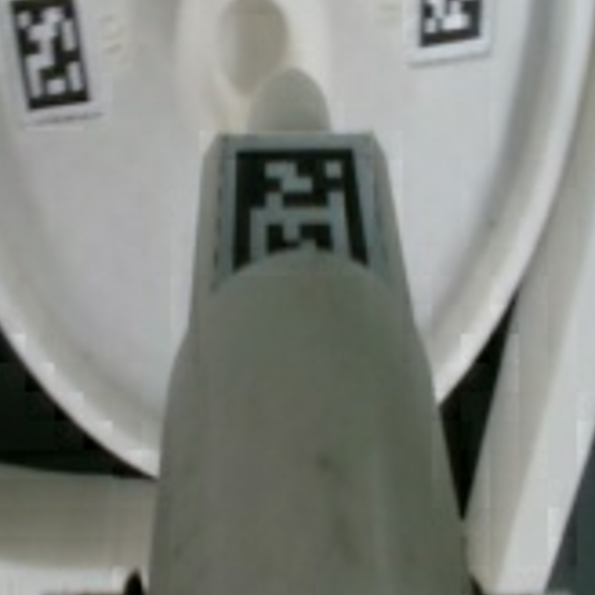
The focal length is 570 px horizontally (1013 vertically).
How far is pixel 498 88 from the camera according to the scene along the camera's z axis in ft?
0.643

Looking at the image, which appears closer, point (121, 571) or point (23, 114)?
point (23, 114)

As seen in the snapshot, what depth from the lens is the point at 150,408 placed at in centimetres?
21.1

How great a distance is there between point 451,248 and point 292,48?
0.073 metres

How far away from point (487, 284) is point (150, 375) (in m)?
0.125

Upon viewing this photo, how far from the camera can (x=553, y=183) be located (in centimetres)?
19.8

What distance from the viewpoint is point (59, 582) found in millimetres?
205

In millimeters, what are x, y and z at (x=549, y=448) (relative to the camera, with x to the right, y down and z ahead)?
(92, 31, 216)

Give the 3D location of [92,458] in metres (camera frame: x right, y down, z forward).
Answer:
(-0.083, 0.037, 0.226)

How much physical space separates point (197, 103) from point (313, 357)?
119mm

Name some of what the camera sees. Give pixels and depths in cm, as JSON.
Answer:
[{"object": "disc", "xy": [107, 292], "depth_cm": 20.1}, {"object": "leg", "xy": [295, 400], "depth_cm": 7.4}]

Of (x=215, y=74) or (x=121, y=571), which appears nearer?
(x=215, y=74)

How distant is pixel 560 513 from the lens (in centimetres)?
22.5

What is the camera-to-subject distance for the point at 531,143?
7.79 inches

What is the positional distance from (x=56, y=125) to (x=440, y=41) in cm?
12.5

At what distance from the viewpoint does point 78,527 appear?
0.700ft

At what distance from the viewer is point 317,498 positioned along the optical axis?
6.9 centimetres
